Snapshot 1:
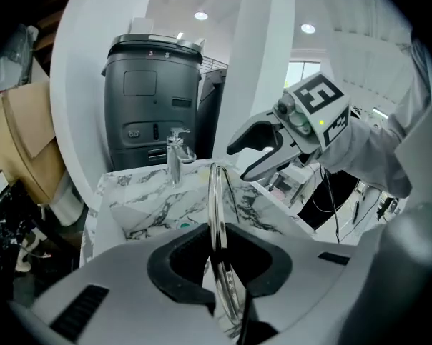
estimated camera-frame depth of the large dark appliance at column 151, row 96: 43 centimeters
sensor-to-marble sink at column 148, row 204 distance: 27 centimeters
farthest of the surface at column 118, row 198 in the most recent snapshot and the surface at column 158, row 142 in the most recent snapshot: The surface at column 158, row 142 in the most recent snapshot
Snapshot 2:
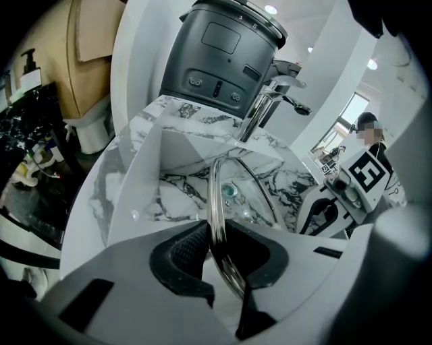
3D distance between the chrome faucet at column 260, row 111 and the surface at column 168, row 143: 22 centimeters
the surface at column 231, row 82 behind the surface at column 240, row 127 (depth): 18 centimeters
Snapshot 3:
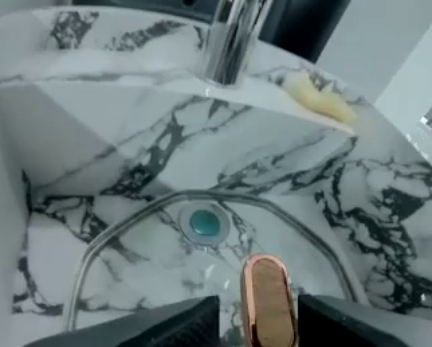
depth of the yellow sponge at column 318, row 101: 24 centimeters
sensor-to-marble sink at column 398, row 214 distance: 18 centimeters
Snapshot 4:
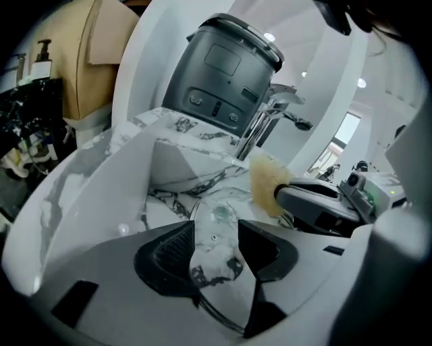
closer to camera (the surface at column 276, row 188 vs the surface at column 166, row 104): The surface at column 276, row 188
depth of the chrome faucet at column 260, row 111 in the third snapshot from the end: 21 centimeters
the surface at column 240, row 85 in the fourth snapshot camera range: 45 centimeters
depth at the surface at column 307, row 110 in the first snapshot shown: 10 centimeters
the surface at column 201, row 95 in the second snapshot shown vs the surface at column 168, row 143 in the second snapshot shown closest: The surface at column 168, row 143 in the second snapshot shown
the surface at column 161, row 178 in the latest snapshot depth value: 22 centimeters
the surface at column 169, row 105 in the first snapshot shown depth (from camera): 51 centimeters
